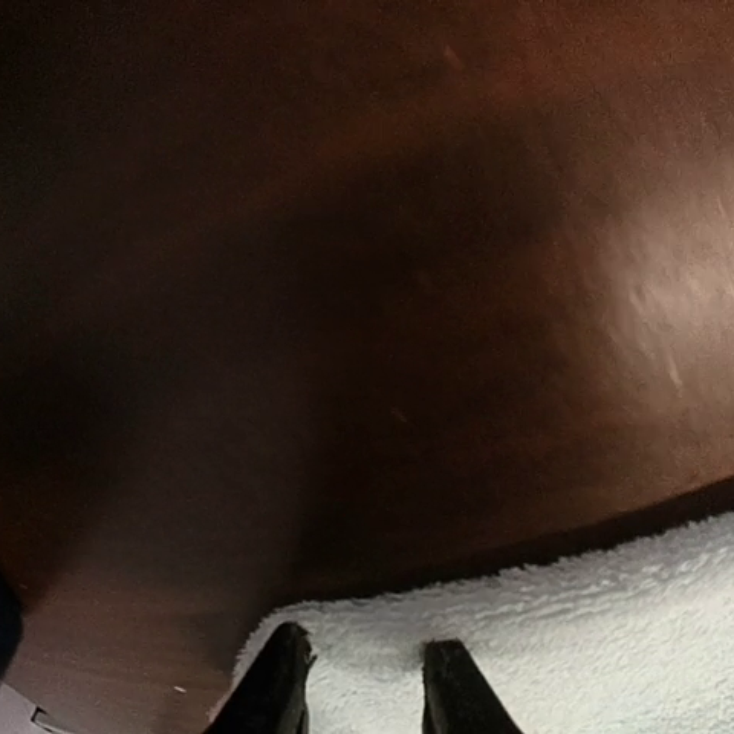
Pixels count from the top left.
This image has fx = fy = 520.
Relative to the hand, does the cream-white towel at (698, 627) fall on the left or right?
right
